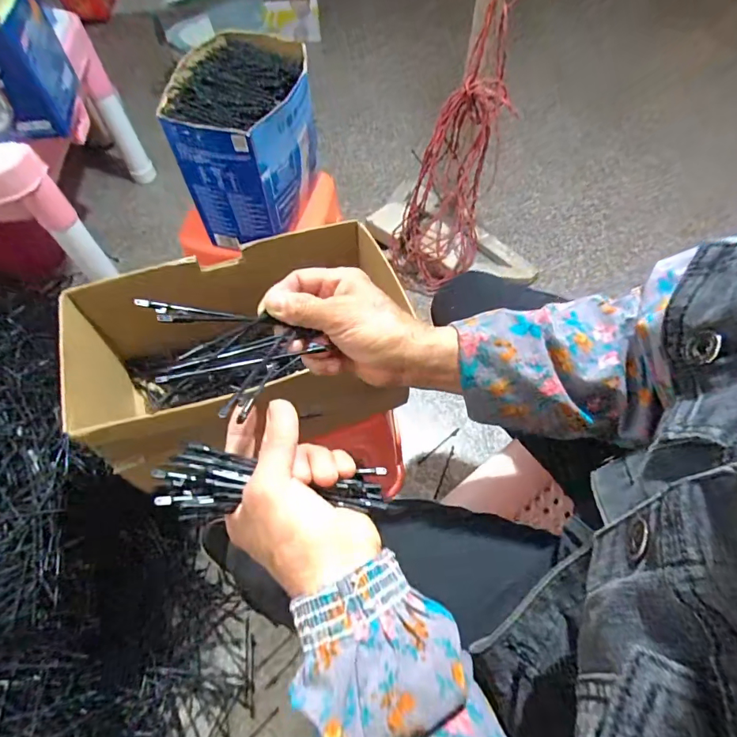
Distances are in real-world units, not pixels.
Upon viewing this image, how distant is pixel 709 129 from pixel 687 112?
0.087 metres

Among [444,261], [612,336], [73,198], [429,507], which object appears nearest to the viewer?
[612,336]

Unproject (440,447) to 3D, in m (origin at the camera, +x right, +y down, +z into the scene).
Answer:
(0.148, 0.161, 0.902)

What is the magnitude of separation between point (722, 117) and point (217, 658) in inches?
78.76

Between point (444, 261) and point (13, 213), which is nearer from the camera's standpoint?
point (13, 213)

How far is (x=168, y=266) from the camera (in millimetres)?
519

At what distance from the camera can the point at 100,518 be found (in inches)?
28.23

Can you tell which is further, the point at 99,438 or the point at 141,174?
the point at 141,174

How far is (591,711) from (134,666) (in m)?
0.775

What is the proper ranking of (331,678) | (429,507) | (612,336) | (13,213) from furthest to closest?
(13,213) > (429,507) > (612,336) > (331,678)

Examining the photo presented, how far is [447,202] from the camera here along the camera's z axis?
987mm

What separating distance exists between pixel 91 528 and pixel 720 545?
0.819m

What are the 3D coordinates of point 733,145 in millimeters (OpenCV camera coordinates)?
(1151, -705, 1389)

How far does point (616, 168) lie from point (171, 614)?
1596 mm

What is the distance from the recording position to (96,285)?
1.655 feet

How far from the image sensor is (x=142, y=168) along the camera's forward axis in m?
1.227

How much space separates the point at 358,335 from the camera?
0.297 metres

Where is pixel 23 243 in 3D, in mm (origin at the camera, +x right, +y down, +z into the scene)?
(-790, -285, 1008)

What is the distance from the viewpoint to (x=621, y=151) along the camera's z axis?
4.472 ft

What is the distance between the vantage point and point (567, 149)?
52.12 inches

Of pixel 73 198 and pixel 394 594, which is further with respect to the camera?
pixel 73 198

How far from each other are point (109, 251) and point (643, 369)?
1.215m

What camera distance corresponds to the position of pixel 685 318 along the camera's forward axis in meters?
0.205
